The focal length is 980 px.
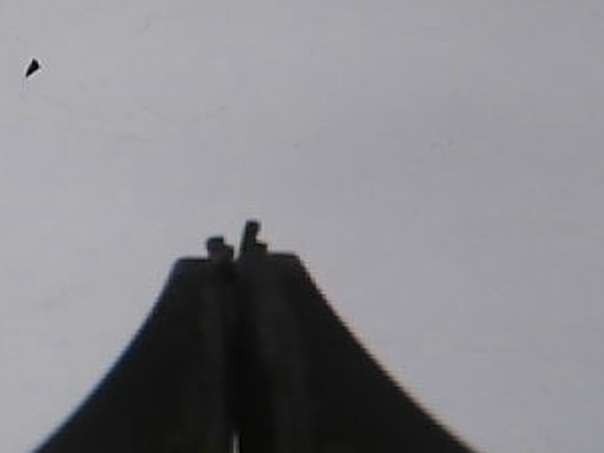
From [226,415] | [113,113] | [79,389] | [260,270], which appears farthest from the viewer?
[113,113]

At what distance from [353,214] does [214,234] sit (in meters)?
0.06

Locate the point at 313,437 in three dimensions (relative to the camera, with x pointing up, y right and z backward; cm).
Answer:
(-1.6, 0.1, -8.0)

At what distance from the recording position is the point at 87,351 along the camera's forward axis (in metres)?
0.36

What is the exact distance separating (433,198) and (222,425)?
319mm

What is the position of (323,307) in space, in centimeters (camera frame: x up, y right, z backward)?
(-0.8, 0.2, -10.6)

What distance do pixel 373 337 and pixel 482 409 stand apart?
0.04 m

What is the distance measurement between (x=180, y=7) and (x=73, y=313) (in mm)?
157

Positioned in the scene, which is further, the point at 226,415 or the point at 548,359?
the point at 548,359

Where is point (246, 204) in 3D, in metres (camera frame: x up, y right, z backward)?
(0.009, -0.022, -0.391)

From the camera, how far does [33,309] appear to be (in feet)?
1.19

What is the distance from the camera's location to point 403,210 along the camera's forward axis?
39.4 cm

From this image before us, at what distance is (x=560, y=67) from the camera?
0.43 metres

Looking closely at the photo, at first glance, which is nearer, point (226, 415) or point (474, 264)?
point (226, 415)

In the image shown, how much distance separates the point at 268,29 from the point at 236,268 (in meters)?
0.33

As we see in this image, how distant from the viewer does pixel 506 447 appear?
0.35m

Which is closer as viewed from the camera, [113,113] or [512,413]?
[512,413]

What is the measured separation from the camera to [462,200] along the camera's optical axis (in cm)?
39.7

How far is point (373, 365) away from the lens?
9.5 cm

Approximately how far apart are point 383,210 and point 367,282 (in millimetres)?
33

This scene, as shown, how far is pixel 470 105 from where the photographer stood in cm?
42.2

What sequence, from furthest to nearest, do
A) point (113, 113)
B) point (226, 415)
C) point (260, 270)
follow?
point (113, 113)
point (260, 270)
point (226, 415)

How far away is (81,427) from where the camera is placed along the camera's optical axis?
0.271ft
